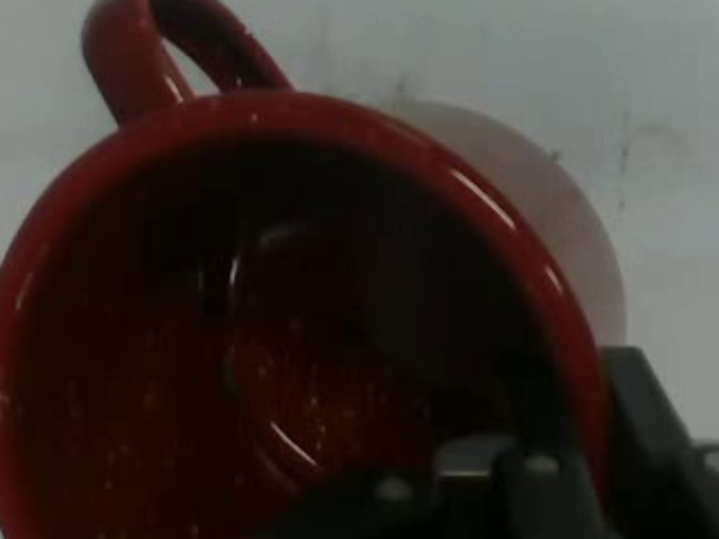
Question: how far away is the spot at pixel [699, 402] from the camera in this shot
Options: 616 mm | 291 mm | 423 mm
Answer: 291 mm

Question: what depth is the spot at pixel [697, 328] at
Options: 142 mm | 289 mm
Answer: 289 mm

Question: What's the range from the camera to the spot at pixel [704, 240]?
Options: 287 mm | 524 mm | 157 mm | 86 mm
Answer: 287 mm

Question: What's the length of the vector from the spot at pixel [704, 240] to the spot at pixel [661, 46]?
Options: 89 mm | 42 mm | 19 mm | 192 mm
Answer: 42 mm

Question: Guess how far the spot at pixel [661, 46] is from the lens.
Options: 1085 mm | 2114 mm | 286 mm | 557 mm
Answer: 286 mm

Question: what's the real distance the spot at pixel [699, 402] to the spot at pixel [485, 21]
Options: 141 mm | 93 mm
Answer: 93 mm

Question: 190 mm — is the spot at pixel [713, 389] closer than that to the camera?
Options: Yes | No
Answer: No

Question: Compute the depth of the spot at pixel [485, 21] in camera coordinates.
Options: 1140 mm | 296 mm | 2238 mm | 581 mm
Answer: 296 mm

